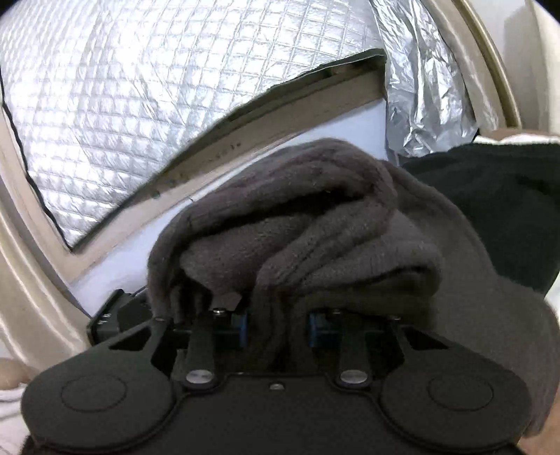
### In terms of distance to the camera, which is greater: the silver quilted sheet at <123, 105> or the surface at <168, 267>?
I'd go with the silver quilted sheet at <123, 105>.

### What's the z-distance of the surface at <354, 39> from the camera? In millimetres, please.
Approximately 635 millimetres.

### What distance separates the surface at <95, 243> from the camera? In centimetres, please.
Depth: 76.5 centimetres.

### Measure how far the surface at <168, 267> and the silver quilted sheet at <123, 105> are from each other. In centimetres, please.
Estimated: 77.4 centimetres.

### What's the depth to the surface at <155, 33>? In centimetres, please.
Depth: 53.6 centimetres.

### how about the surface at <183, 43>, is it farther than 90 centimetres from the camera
No.

